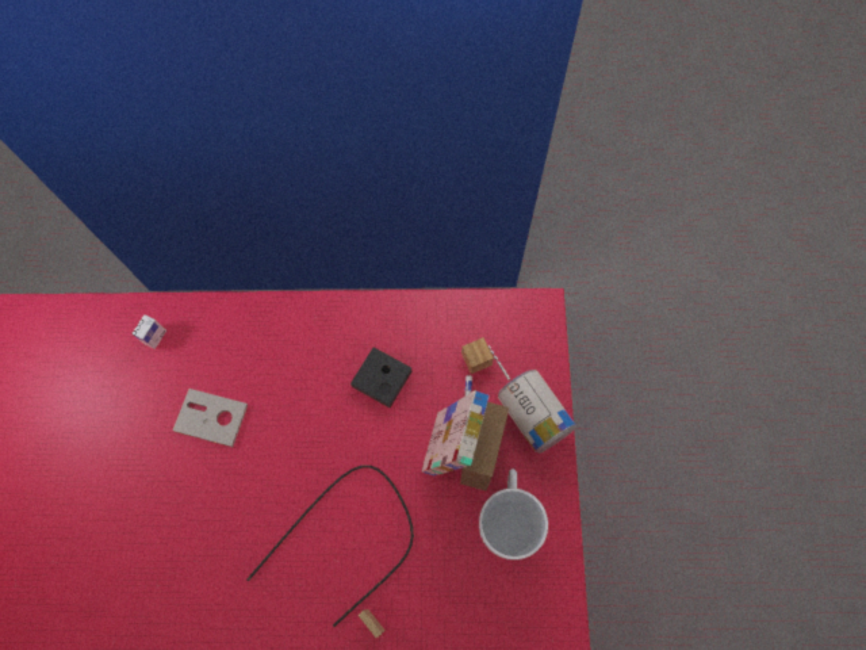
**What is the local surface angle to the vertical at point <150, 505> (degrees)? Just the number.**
90

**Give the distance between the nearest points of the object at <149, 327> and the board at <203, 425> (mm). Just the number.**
97

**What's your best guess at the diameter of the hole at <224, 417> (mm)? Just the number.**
26

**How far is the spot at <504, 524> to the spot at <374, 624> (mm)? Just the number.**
239

